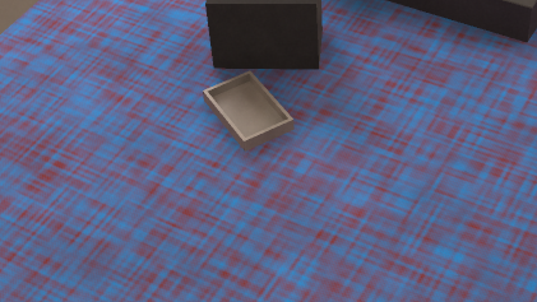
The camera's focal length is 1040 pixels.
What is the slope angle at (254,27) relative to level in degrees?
about 90 deg

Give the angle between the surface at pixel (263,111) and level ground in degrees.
about 0 deg

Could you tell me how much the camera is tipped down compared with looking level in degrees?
about 46 deg

